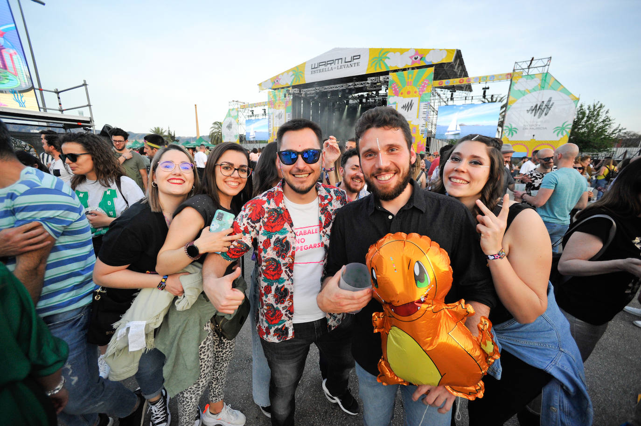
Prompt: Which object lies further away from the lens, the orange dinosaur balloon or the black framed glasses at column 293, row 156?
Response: the black framed glasses

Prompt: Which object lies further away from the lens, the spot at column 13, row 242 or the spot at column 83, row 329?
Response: the spot at column 83, row 329

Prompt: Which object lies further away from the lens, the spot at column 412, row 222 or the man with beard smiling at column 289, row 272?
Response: the man with beard smiling at column 289, row 272

